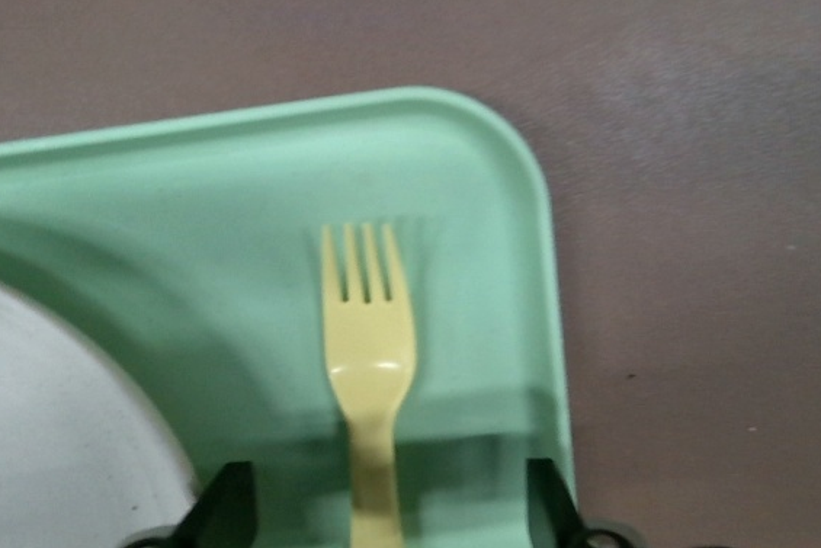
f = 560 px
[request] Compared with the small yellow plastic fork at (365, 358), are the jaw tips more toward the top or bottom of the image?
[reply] bottom
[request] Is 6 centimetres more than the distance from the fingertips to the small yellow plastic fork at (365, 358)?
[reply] yes
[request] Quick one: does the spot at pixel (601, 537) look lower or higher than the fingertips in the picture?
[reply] lower
